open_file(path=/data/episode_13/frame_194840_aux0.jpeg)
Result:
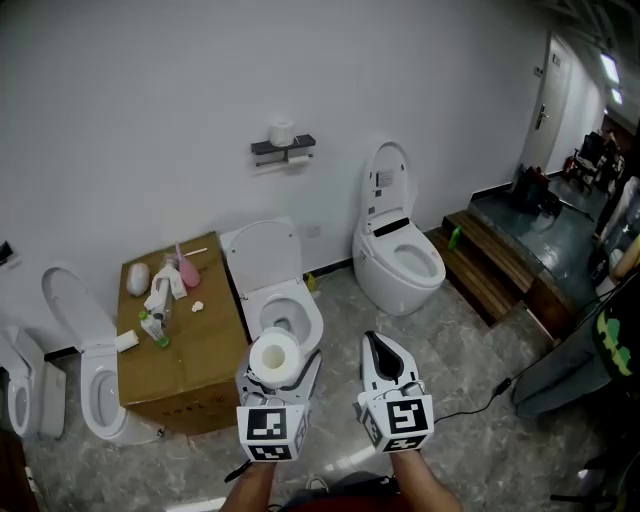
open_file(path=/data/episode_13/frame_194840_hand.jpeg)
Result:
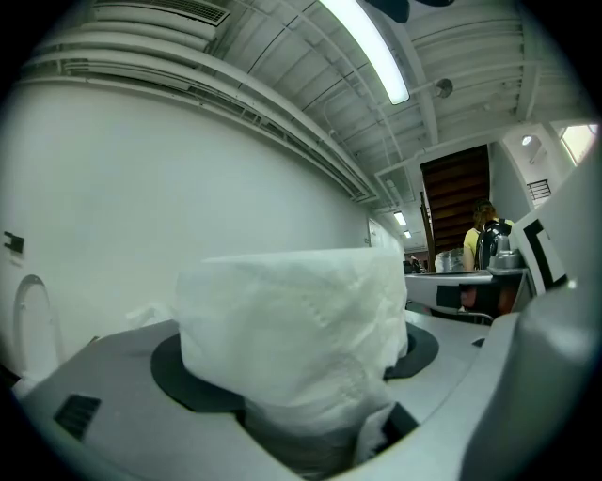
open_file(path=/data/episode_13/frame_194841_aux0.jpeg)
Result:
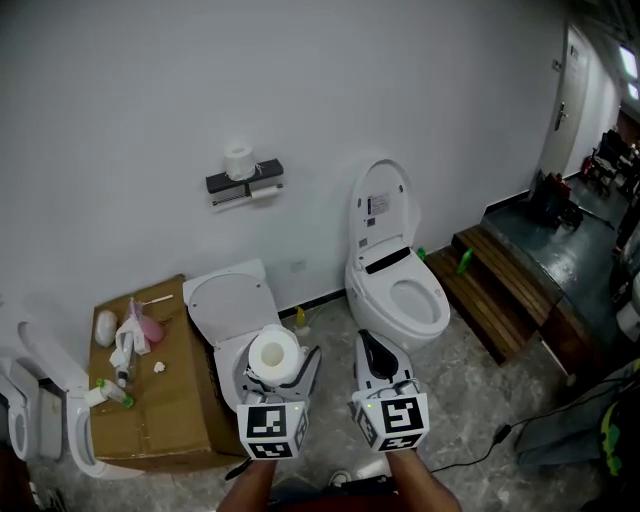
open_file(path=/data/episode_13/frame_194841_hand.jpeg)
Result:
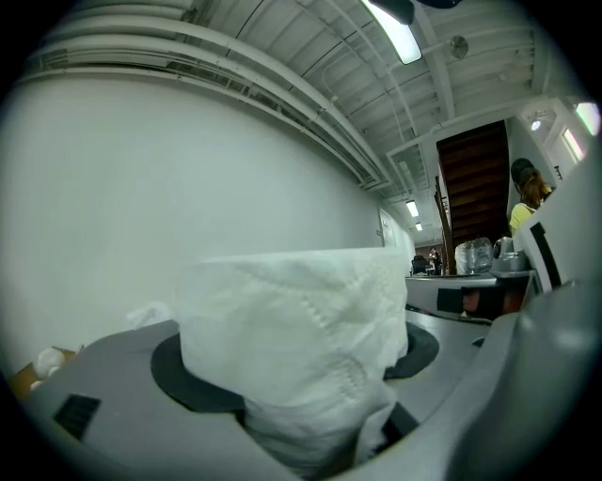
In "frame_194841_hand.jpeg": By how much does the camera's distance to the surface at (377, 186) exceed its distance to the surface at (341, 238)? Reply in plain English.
From the camera, the surface at (377, 186) is more distant than the surface at (341, 238) by 0.62 m.
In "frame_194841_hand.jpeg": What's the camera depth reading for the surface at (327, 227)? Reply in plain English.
The distance from the camera to the surface at (327, 227) is 1.45 m.
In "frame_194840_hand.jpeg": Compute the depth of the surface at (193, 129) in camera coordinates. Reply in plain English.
Measured from the camera, the surface at (193, 129) is 0.75 m away.
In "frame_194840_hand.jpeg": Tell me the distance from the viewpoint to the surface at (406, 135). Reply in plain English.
The surface at (406, 135) has a depth from the camera of 1.40 m.
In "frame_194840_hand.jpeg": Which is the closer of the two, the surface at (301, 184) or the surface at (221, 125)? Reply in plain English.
Weighing the surface at (301, 184) against the surface at (221, 125) for camera distance, the nearer is the surface at (221, 125).
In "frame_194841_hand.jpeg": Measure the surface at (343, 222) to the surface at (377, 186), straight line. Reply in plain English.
From the surface at (343, 222) to the surface at (377, 186) it is 1.21 m.
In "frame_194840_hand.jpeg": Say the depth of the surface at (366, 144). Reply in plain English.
The range from the camera to the surface at (366, 144) is 1.65 m.
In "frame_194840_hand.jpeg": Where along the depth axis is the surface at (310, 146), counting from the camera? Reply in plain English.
Seen from the camera, the surface at (310, 146) lies at a depth of 1.33 m.
